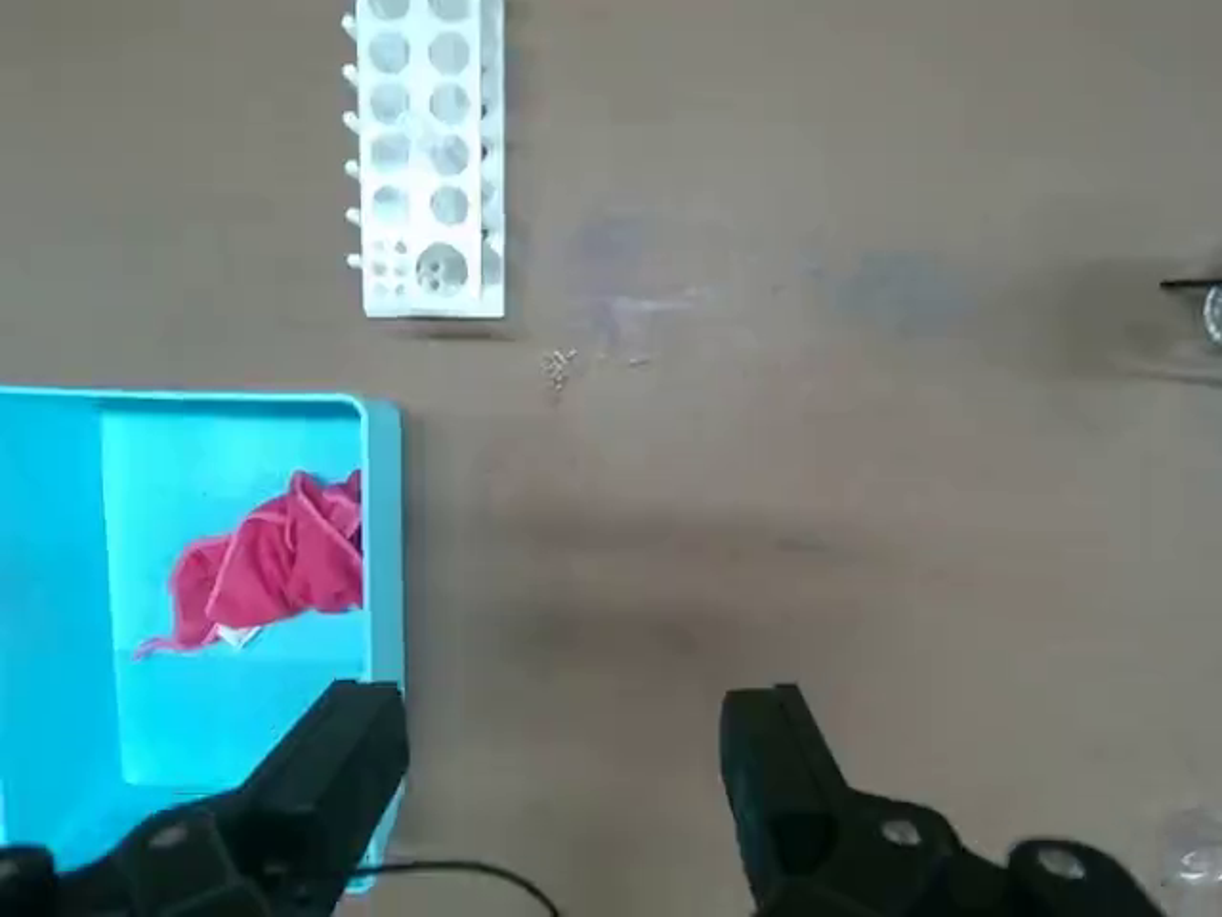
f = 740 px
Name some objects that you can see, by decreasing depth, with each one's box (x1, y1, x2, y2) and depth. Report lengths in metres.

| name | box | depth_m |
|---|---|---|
| blue plastic bin | [0, 388, 405, 867] | 0.544 |
| pink cloth | [136, 472, 363, 659] | 0.513 |
| white perforated rack | [342, 0, 506, 319] | 0.418 |

